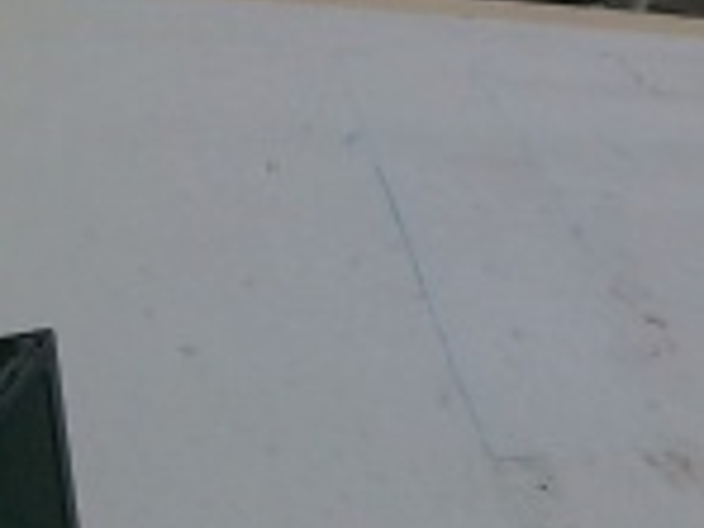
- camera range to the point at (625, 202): 32 centimeters.
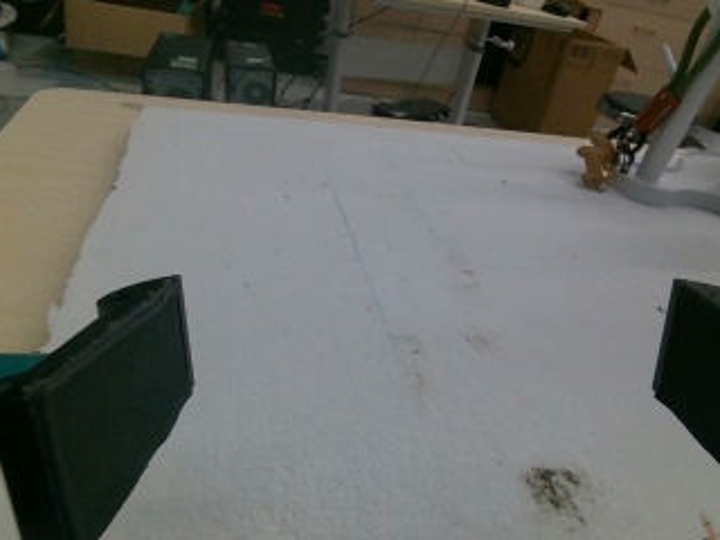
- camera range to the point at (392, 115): 232 centimeters.
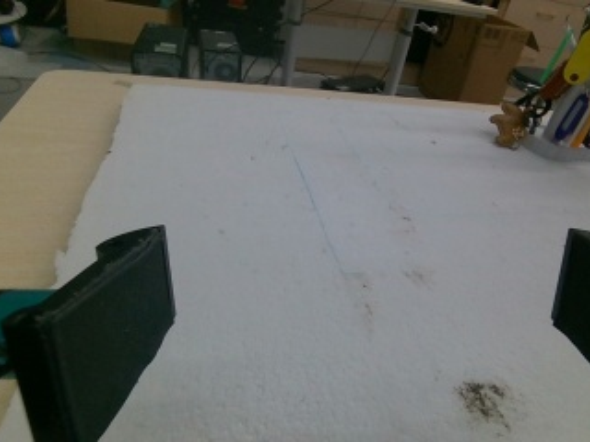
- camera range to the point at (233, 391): 16 centimeters.
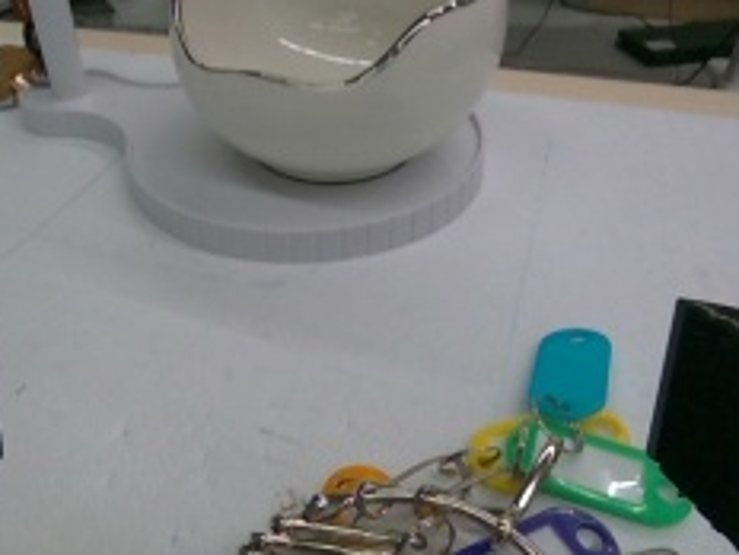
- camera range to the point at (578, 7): 235 centimeters.
